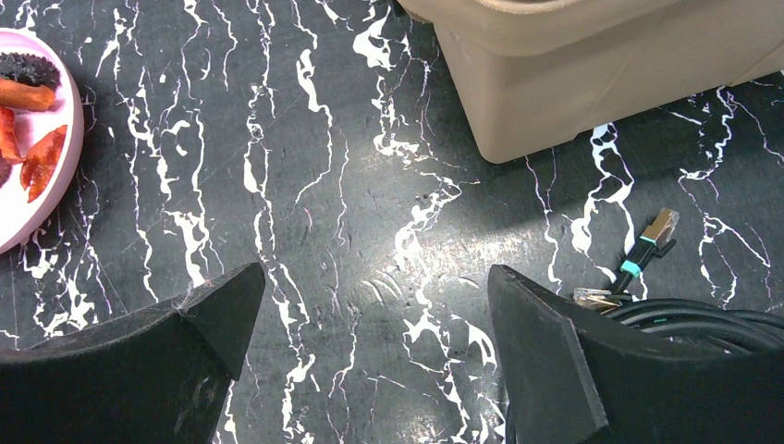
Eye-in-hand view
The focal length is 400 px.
Prompt: If an object at the centre and the large tan toolbox near x=564, y=65 were listed from left to right, would the large tan toolbox near x=564, y=65 be listed after or before the centre object?
A: after
B: before
Response: A

Prompt: Panning which way, right or left, would carry the pink plate near x=23, y=217 out of view before it ever reaches the centre?
A: right
B: left
Response: A

